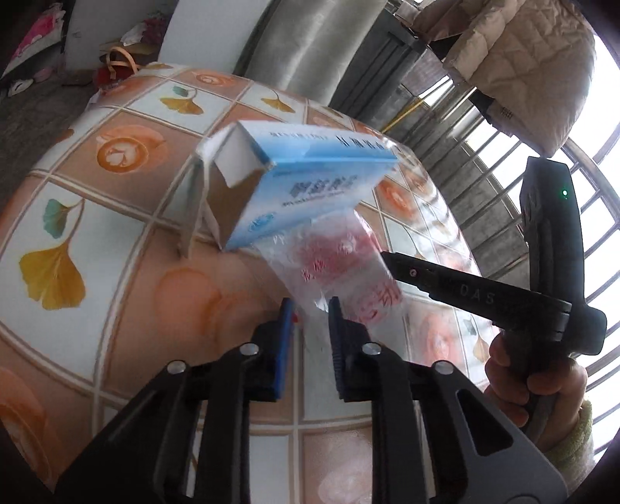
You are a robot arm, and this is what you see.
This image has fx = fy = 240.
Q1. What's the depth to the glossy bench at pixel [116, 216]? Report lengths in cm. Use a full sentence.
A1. Looking through the camera, the glossy bench at pixel [116, 216] is about 9.7 cm away.

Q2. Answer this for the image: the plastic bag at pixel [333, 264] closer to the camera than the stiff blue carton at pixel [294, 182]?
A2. no

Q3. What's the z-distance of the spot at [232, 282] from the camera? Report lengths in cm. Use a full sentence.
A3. In camera coordinates, the spot at [232, 282] has a depth of 11.9 cm.

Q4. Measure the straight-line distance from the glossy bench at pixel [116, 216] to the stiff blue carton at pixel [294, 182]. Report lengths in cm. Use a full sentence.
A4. As the crow flies, the glossy bench at pixel [116, 216] to the stiff blue carton at pixel [294, 182] is 10.0 cm.

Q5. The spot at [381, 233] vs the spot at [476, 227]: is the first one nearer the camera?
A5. yes

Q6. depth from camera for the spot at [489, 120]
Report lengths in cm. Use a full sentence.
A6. From the lens, the spot at [489, 120] is about 65.9 cm away.

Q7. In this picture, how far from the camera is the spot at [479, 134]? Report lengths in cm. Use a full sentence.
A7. The spot at [479, 134] sits 102.6 cm from the camera.

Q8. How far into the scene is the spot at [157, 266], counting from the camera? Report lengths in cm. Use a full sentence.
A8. The spot at [157, 266] appears at a camera distance of 10.0 cm.

